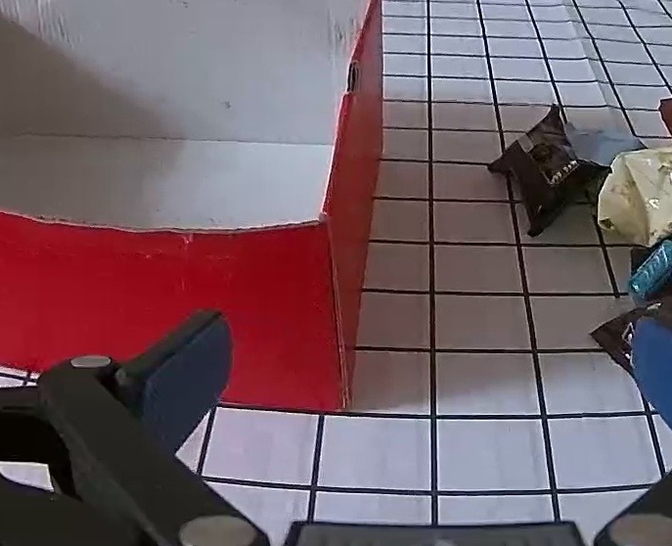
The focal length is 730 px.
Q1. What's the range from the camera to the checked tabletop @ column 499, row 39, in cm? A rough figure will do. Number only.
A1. 58

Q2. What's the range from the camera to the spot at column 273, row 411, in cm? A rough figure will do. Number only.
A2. 32

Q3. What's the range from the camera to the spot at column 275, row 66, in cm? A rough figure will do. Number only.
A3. 43

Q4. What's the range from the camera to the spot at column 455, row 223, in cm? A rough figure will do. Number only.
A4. 41

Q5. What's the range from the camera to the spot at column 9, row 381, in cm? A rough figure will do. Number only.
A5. 33

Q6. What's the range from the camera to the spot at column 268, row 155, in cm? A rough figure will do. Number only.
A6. 46

